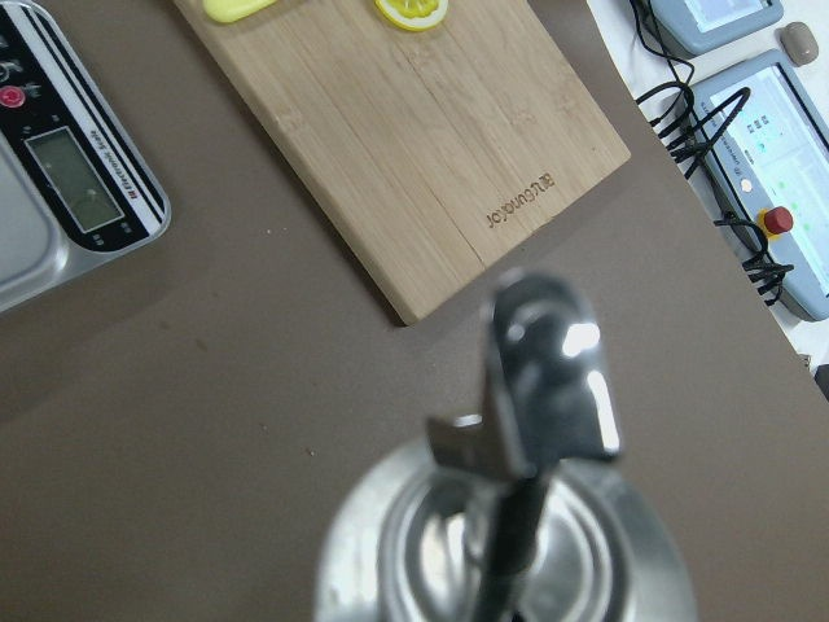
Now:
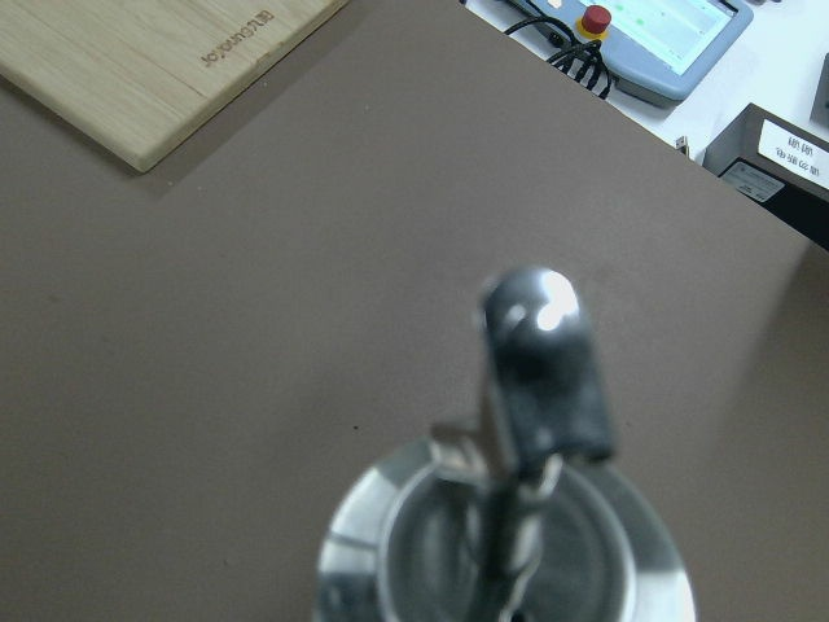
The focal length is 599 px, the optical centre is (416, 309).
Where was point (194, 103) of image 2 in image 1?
[474, 269]
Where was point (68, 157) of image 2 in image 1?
[343, 288]
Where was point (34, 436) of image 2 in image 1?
[275, 602]
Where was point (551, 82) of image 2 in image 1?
[753, 310]
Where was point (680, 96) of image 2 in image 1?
[819, 317]
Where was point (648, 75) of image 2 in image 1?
[801, 288]
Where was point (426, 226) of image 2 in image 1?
[629, 444]
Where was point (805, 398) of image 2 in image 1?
out of view
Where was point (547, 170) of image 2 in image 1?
[732, 406]
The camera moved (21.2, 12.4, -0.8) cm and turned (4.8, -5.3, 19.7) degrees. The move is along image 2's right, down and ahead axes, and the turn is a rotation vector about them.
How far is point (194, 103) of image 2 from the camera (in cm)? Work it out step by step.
Same point in image 1: (474, 269)
Lens distortion: small
Corrected for the turn = (474, 269) rotated by (-4.8, 5.3, -19.7) degrees = (521, 291)
Disparity in x = 521 - 194 = 327 px
Pixels from centre = 521 - 416 = 105 px
Depth = (focal length * move right - pixels from centre * move ahead) / disparity = (599 * 21.2 - 105 * (-0.8)) / 327 = (12698.8 - (-84)) / 327 = 12782.8 / 327 = 39.1 cm
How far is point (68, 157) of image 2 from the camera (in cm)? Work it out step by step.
Same point in image 1: (343, 288)
Lens distortion: small
Corrected for the turn = (343, 288) rotated by (-4.8, 5.3, -19.7) degrees = (403, 354)
Disparity in x = 403 - 68 = 335 px
Pixels from centre = 403 - 416 = -13 px
Depth = (focal length * move right - pixels from centre * move ahead) / disparity = (599 * 21.2 - (-13) * (-0.8)) / 335 = (12698.8 - 10.4) / 335 = 12688.4 / 335 = 37.9 cm
